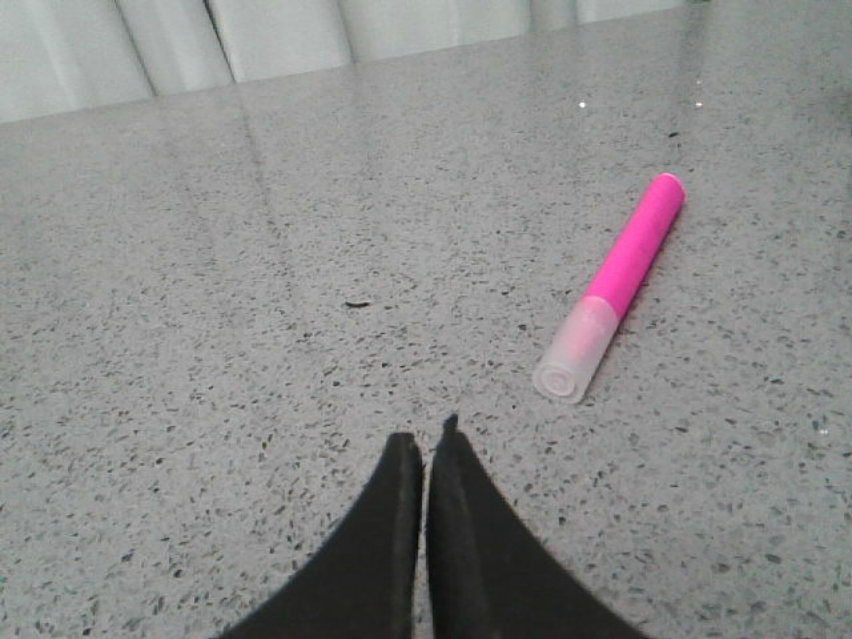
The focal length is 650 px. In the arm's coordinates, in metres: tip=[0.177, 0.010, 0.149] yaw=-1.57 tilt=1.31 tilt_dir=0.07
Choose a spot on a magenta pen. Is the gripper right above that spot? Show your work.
Magenta pen: at (566, 369)
Spot straight below the gripper: (470, 621)
Offset right in the picture ≈ 0.034 m
Offset up in the picture ≈ 0.076 m
Picture right, in the arm's axes = (cos(yaw), sin(yaw)) = (cos(-1.57), sin(-1.57)) = (0.001, -1.000)
Picture up, in the arm's axes = (-sin(yaw), cos(yaw)) = (1.000, 0.001)
Move = offset right · picture right + offset up · picture up = 0.034 · (0.001, -1.000) + 0.076 · (1.000, 0.001) = (0.076, -0.034) m
Target = tip + move = (0.177, 0.010) + (0.076, -0.034) = (0.253, -0.024) m
Distance to move = √(0.076² + (-0.034)²) = 0.083 m
Lined up (within 0.02 m)? 0.083 ≥ 0.02, so no
